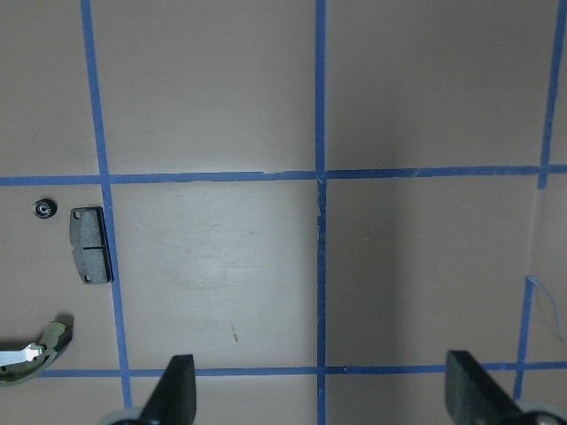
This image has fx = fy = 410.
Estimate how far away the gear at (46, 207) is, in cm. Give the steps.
True span: about 2.4 cm
Endpoints: (34, 209), (57, 207)
Span in the image = sqrt((57 - 34)^2 + (209 - 207)^2) = 23 px
Depth = focal length * true span / span in the image = 410 * 2.4 / 23 = 42.8 cm
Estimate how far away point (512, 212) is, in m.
0.461
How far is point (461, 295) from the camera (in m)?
0.482
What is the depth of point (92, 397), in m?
0.515
